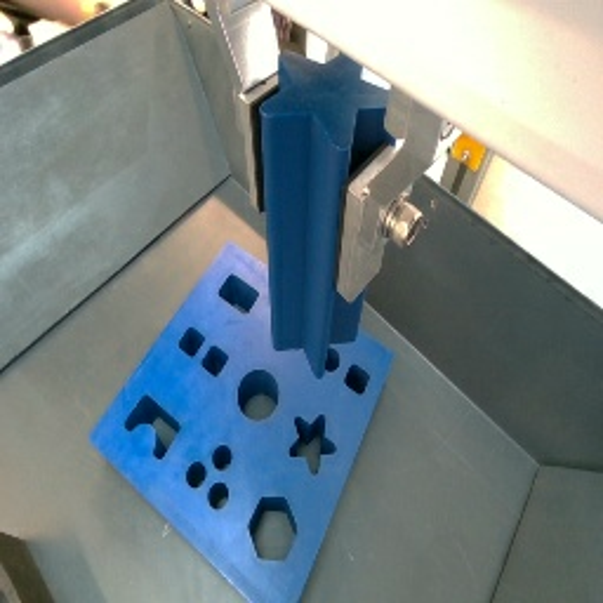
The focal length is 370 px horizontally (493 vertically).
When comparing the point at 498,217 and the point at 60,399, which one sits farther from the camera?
the point at 498,217

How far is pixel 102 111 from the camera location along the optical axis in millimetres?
486

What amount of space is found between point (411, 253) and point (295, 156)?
0.328m

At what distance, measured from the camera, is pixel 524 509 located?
15.29 inches

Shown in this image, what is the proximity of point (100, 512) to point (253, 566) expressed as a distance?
0.574ft

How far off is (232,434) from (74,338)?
0.799 feet

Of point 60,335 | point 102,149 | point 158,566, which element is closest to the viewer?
point 158,566

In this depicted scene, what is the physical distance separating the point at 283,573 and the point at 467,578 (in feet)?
0.618

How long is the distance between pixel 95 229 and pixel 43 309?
98mm

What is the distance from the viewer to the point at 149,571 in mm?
353

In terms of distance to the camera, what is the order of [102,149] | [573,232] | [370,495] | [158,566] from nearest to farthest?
[158,566] → [370,495] → [102,149] → [573,232]

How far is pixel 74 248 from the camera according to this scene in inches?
18.51

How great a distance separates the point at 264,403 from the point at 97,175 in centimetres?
31.8

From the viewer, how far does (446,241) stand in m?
0.387

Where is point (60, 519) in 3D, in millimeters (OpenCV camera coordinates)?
(-238, 166, 370)

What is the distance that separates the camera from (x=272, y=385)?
0.404 meters

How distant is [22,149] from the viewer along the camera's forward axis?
1.442ft

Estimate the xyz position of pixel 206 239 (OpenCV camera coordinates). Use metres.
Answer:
(-0.128, -0.068, 0.533)

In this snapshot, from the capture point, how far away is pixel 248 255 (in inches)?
18.01

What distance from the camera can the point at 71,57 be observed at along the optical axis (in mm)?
466

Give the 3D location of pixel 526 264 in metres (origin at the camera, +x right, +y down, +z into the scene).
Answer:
(0.217, -0.026, 0.341)

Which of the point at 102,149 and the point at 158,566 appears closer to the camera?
the point at 158,566
